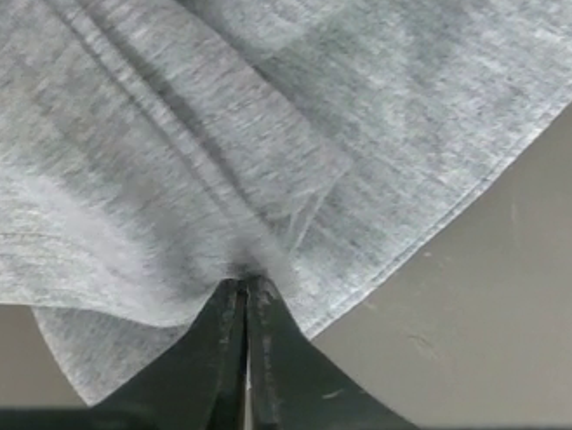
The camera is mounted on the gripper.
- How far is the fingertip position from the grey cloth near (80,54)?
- Around 0.063 m
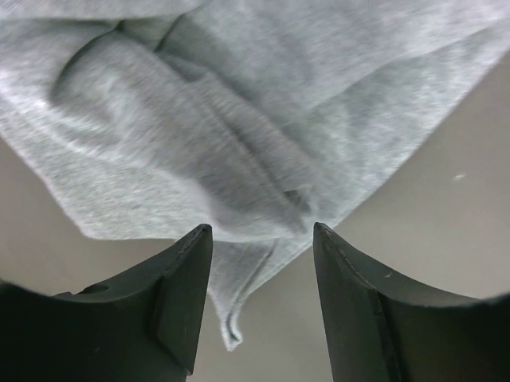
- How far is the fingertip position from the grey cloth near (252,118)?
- Around 0.053 m
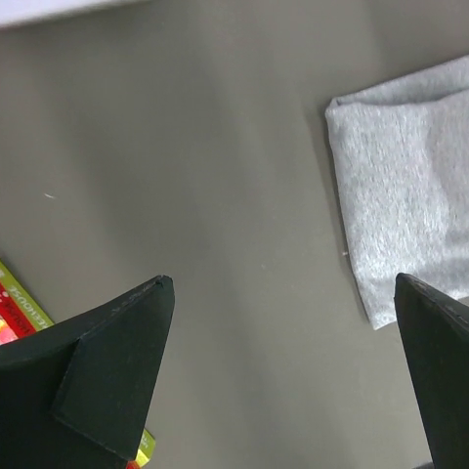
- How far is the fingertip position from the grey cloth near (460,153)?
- Around 0.218 m
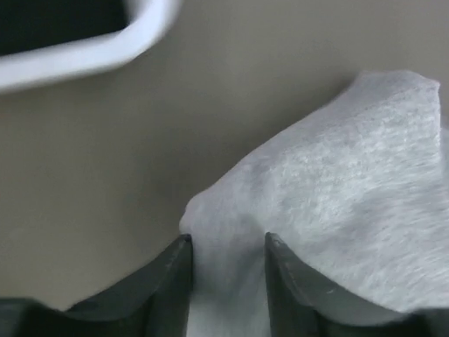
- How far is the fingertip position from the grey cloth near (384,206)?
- Around 0.113 m
